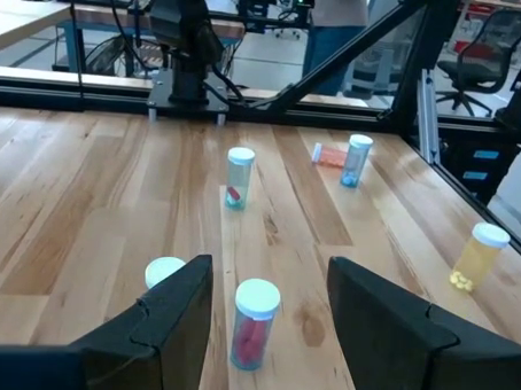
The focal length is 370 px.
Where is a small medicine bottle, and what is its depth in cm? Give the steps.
Pixel: (489, 240)
Endpoints: (463, 290), (495, 226)
Span in pixels = √((495 - 463)² + (290 - 226)²) = 72 px
True span ≈ 6.4 cm
Distance from the camera = focal length · true span / span in pixels = 370 · 6.4 / 72 = 32.9 cm
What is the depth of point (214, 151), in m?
0.51
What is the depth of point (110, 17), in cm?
139.3
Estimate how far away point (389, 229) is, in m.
0.40
